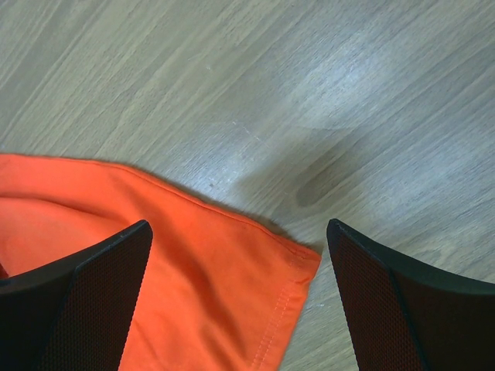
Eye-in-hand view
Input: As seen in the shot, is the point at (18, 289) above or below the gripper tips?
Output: below
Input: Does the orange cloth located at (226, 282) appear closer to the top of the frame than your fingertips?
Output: no
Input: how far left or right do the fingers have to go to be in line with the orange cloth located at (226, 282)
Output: left: 0.4 inches
